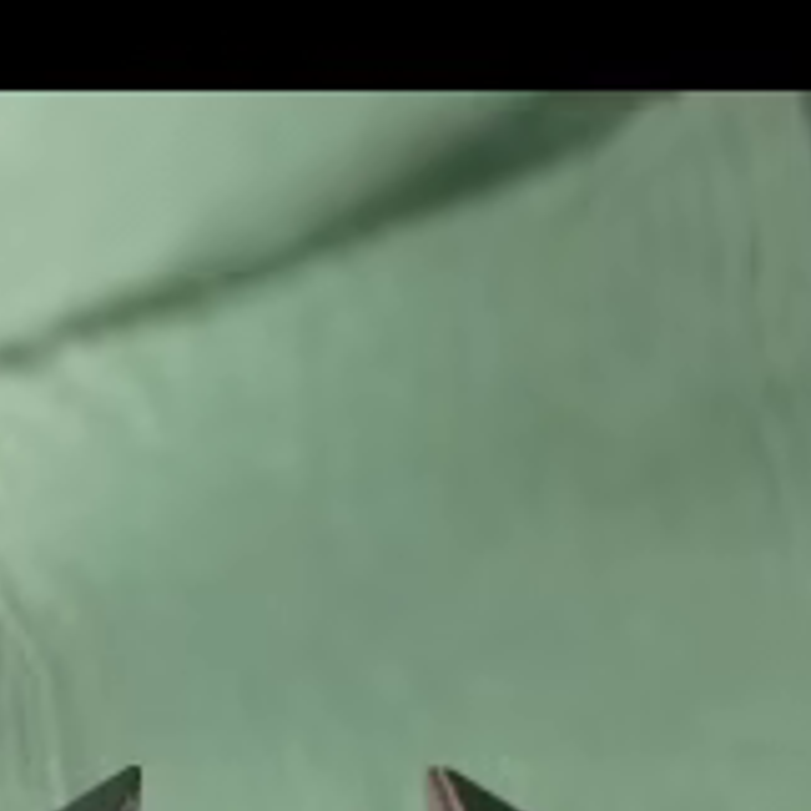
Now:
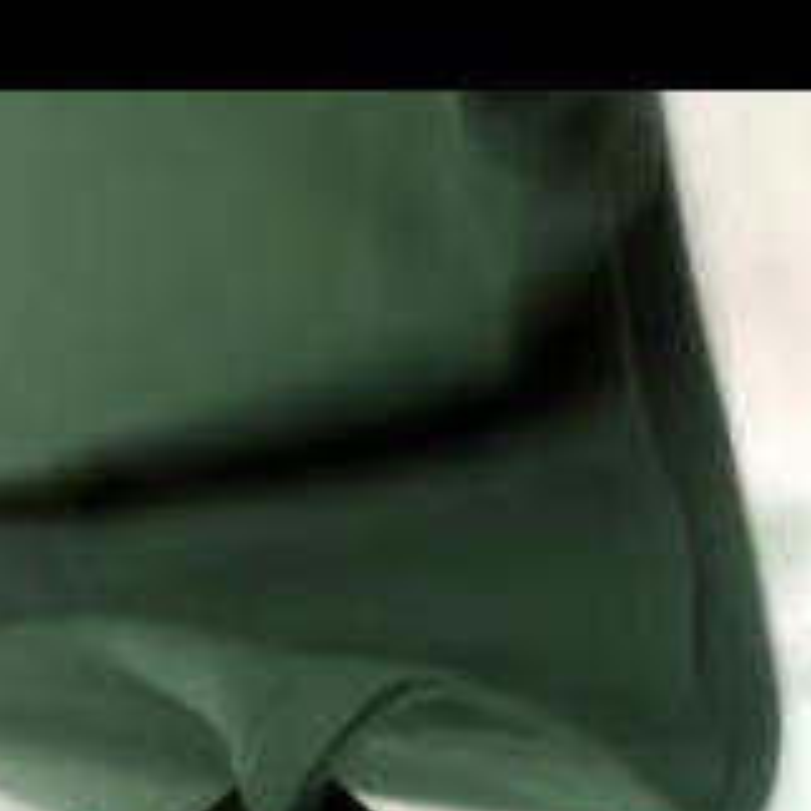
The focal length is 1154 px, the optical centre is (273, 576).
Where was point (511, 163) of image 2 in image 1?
out of view
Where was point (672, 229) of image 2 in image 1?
out of view
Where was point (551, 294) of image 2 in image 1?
out of view
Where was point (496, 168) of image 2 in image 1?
out of view
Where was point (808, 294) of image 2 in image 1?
out of view
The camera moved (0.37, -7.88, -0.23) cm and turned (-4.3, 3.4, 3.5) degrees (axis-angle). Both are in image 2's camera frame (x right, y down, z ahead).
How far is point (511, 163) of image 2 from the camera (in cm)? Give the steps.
Match in image 1: out of view, so can't triangulate
Depth by eye ≈ 20.1 cm
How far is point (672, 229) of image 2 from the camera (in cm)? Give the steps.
Match in image 1: out of view, so can't triangulate
Depth by eye ≈ 18.6 cm
